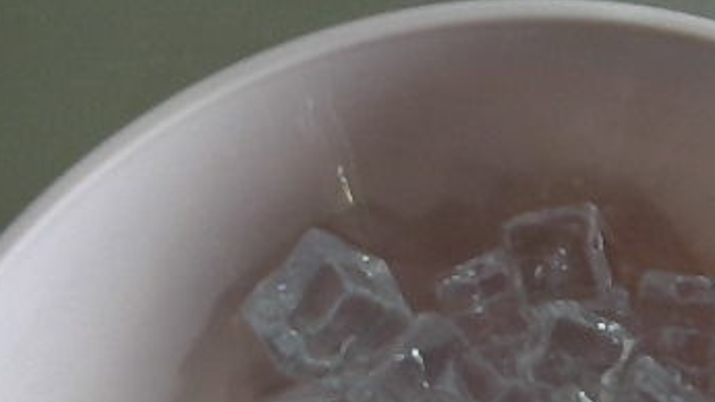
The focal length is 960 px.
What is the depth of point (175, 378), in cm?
19.4
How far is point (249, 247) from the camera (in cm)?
18.7
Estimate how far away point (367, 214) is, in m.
0.195
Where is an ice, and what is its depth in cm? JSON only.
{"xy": [330, 307], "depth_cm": 19.5}
